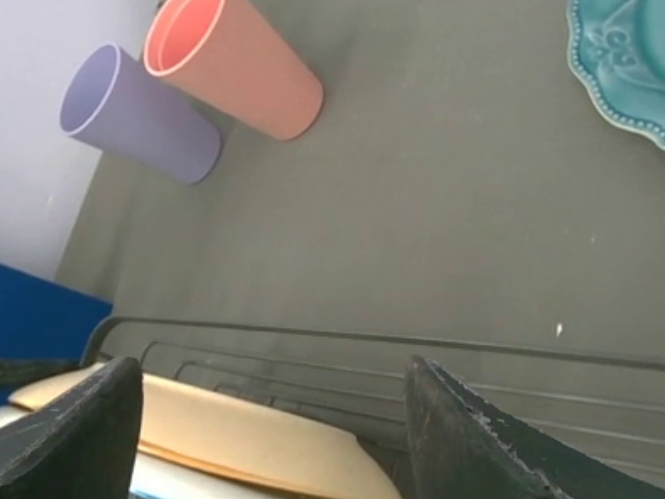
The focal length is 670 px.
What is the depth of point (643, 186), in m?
0.346
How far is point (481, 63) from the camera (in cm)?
44.7
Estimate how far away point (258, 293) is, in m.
0.519
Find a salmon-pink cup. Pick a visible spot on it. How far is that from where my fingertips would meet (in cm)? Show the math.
Where the fingertips would meet: at (272, 373), depth ≈ 14.9 cm
Salmon-pink cup: at (212, 44), depth ≈ 45.1 cm
Forward = object depth − fingertip depth = 45.1 − 14.9 = 30.2 cm
Right of the fingertips ≈ -4.9 cm
Down from the fingertips ≈ -18.2 cm
Straight-line distance = √(forward² + right² + down²) = √(30.2² + (-4.9)² + (-18.2)²) = 35.6 cm
